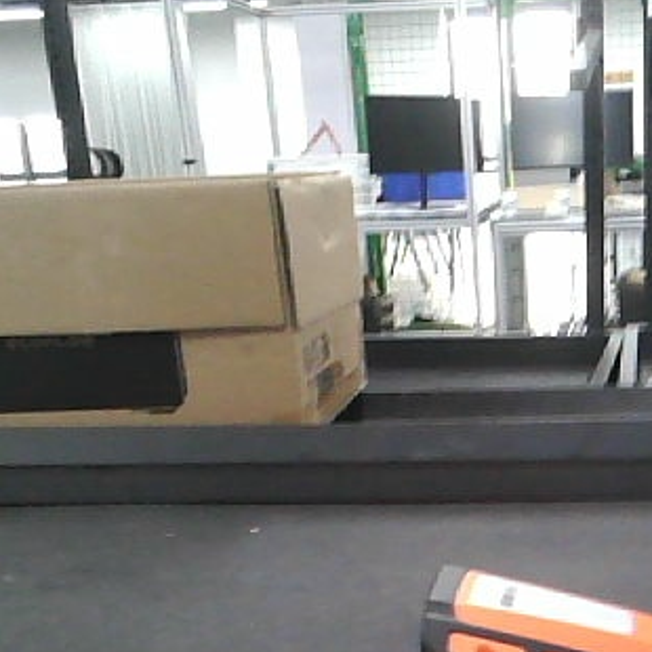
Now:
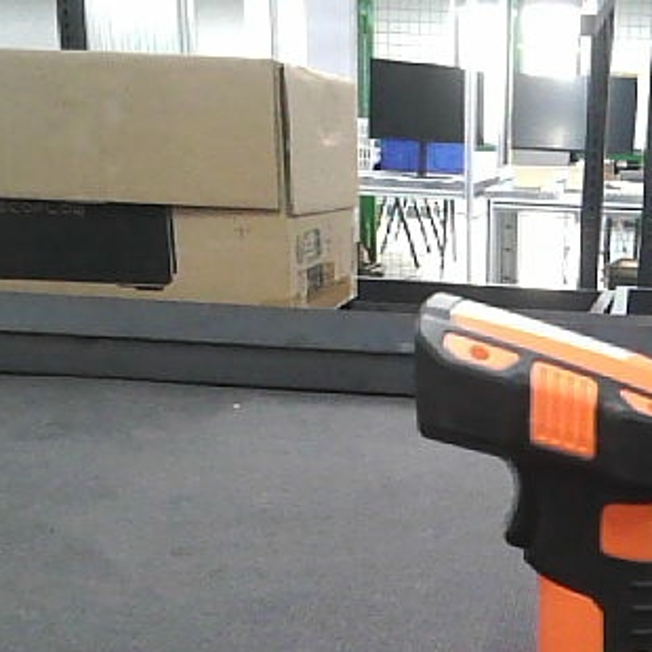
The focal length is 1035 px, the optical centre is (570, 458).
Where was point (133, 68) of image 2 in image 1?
[129, 201]
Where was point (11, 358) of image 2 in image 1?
[31, 490]
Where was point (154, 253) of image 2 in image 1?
[164, 377]
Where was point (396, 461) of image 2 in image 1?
[414, 590]
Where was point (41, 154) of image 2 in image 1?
[45, 291]
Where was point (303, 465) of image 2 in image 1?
[323, 604]
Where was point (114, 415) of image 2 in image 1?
[135, 551]
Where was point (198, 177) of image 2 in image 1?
[201, 301]
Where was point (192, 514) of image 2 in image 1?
out of view
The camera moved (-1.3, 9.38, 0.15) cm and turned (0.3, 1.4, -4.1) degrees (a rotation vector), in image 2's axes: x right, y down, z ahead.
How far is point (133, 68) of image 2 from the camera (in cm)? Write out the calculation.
Same point in image 1: (129, 201)
Lens distortion: small
Without the rotation = (129, 201) rotated by (-0.3, -1.4, 4.1) degrees = (119, 172)
Parallax in y = 172 - 68 = 104 px
Pixels from centre = 172 - 458 = -286 px
Depth = (focal length · move down - pixels from centre · move ahead) / parallax = (1035 · 9.38 - (-286) · 0.15) / 104 = (9708.3 - (-42.9)) / 104 = 9751.2 / 104 = 93.8 cm
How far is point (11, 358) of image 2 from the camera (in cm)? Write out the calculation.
Same point in image 1: (31, 490)
Lens distortion: small
Without the rotation = (31, 490) rotated by (-0.3, -1.4, 4.1) degrees = (-3, 456)
Parallax in y = 456 - 358 = 98 px
Pixels from centre = 456 - 458 = -2 px
Depth = (focal length · move down - pixels from centre · move ahead) / parallax = (1035 · 9.38 - (-2) · 0.15) / 98 = (9708.3 - (-0.3)) / 98 = 9708.6 / 98 = 99.1 cm
